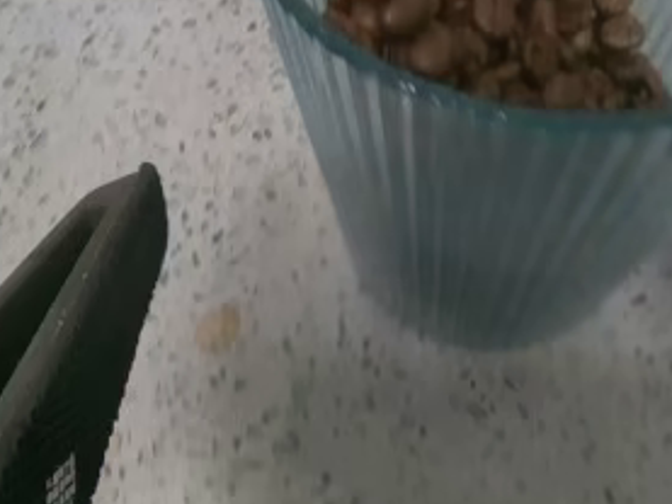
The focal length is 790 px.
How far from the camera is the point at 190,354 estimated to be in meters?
0.187

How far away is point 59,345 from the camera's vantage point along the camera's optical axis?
0.293 ft

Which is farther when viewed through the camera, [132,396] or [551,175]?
[132,396]

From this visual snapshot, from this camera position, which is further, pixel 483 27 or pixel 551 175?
pixel 483 27

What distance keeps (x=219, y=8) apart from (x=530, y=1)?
0.112m

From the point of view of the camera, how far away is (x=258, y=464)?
175 millimetres

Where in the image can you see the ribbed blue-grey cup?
[551, 115]

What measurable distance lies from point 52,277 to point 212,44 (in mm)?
138

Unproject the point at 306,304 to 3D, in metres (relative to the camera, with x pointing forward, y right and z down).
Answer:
(0.189, -0.007, 0.012)

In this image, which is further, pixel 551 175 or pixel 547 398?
pixel 547 398

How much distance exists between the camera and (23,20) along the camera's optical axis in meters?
0.231

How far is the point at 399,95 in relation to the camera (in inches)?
3.49

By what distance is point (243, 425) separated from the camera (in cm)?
17.9

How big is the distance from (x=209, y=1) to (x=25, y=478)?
177 mm

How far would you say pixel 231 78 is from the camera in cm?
21.8

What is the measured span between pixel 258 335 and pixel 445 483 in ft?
0.179

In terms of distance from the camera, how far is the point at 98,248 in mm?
102

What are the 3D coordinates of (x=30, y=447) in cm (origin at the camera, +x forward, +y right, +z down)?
(8.1, -3.1, 2.0)
